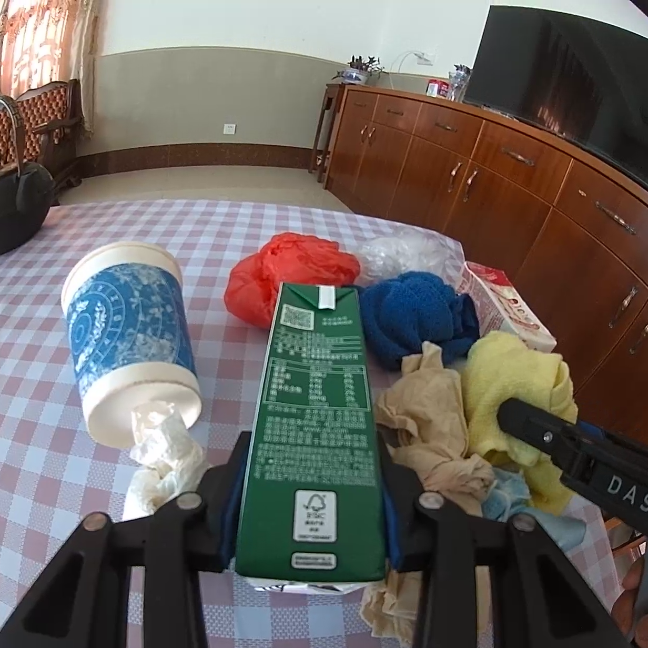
(1) Determine whether the blue cloth at pixel (409, 310) or the green milk carton is closer to the camera.
Solution: The green milk carton
(2) Tell me how wide the green milk carton is. Answer in cm.
Solution: ~3.7 cm
(3) the depth at the red plastic bag? Answer in cm.
Solution: ~18.5 cm
(4) Any idea how far the blue cloth at pixel (409, 310) is from the red plastic bag at pixel (292, 257)? Answer in cm.
Solution: ~7.8 cm
